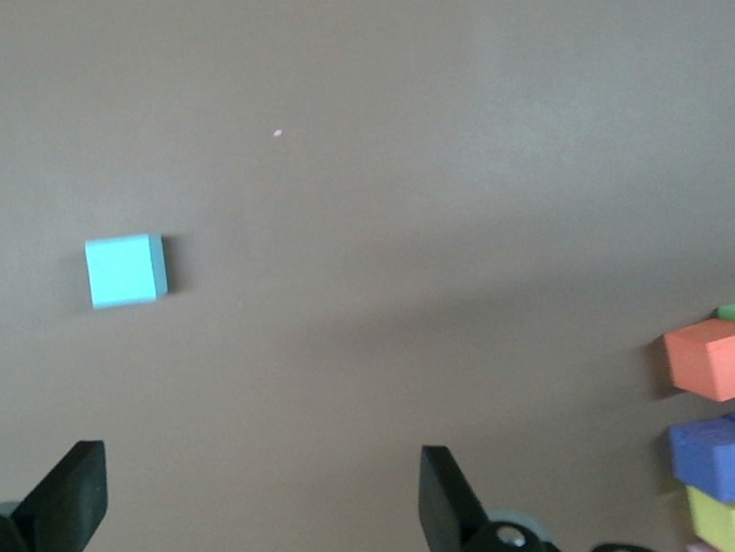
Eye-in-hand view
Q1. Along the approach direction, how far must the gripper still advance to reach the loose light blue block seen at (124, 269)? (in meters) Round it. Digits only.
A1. 0.33

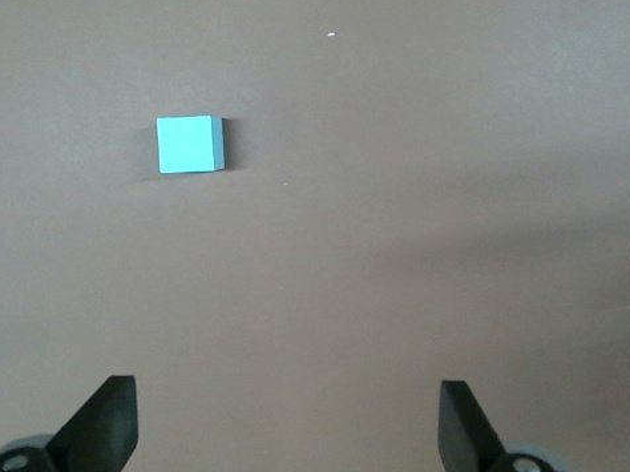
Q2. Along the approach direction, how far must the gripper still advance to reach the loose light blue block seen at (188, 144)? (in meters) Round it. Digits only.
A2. 0.40

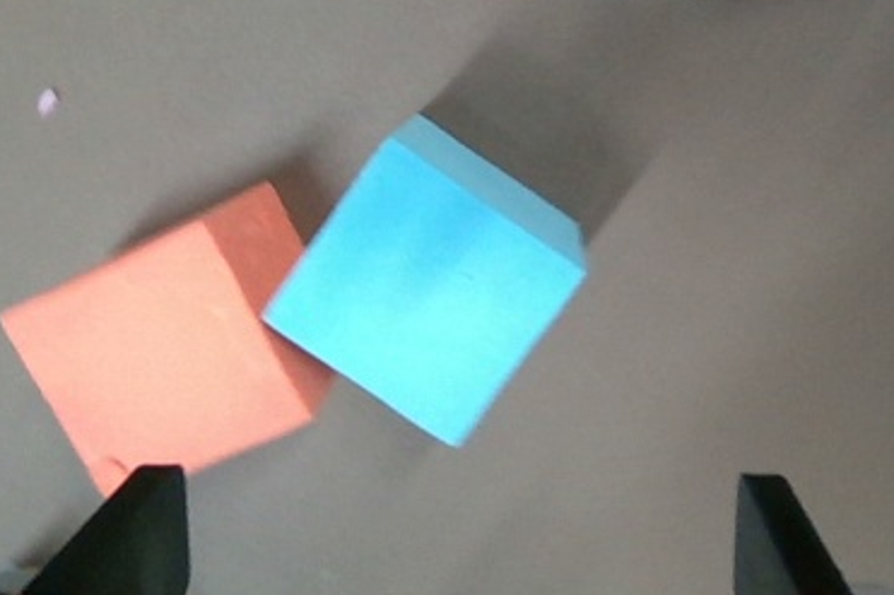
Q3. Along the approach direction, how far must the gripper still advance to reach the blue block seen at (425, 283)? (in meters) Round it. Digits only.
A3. 0.08

